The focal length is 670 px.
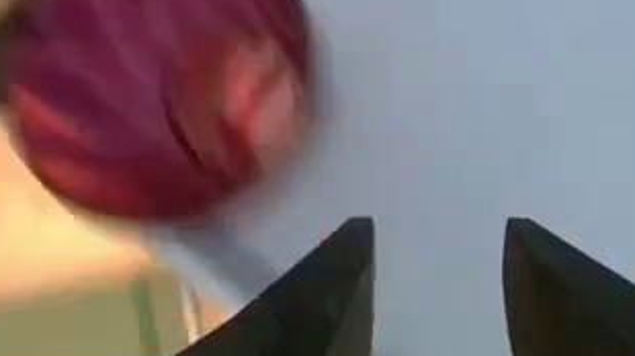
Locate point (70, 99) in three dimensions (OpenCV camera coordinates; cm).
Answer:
(-7.8, -2.5, 21.7)

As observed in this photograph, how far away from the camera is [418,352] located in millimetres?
301

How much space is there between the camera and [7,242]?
1.035ft

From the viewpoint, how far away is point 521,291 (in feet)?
0.31

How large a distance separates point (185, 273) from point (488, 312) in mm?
134

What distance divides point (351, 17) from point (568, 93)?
104mm

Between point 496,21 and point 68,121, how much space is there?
0.18 meters

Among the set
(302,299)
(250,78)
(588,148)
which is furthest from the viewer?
(588,148)

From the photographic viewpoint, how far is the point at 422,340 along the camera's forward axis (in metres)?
0.30

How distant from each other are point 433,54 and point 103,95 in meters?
0.15

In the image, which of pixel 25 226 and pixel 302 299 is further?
pixel 25 226

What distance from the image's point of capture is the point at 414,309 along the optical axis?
0.30m

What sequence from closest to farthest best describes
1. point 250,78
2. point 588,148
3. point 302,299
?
point 302,299 → point 250,78 → point 588,148

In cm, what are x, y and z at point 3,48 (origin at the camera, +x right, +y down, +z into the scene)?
(-13.8, -5.8, 30.1)

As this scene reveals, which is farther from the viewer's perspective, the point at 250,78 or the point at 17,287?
the point at 17,287

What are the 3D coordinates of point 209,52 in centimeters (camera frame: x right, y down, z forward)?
(-3.4, -4.0, 21.3)

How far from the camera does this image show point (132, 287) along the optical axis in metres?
0.31

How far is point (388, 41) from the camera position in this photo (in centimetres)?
29.6

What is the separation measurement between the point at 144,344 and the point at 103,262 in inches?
1.61

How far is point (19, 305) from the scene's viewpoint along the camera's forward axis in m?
0.32

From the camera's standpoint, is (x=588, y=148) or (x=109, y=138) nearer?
(x=109, y=138)

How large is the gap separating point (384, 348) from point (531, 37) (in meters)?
0.15

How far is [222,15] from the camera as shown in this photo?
214mm
